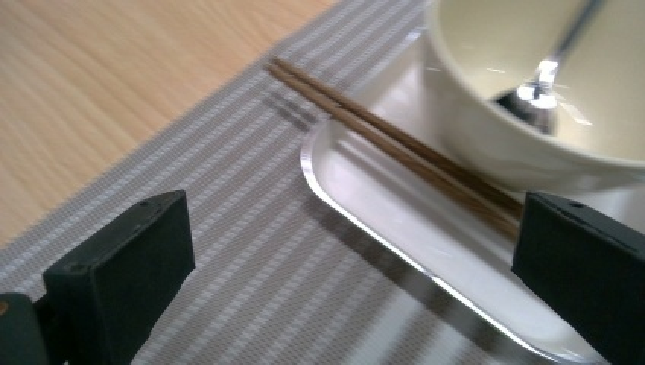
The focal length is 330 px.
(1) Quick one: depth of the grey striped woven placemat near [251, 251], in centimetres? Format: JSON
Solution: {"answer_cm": 15.6}
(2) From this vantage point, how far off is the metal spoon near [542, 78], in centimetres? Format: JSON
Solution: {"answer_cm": 16.2}
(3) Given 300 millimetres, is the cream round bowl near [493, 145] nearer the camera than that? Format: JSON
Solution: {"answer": true}
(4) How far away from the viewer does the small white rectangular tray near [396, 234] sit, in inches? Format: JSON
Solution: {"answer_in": 6.3}
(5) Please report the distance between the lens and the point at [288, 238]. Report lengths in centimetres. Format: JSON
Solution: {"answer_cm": 15.9}
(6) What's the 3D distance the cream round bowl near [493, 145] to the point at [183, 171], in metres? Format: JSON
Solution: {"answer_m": 0.148}
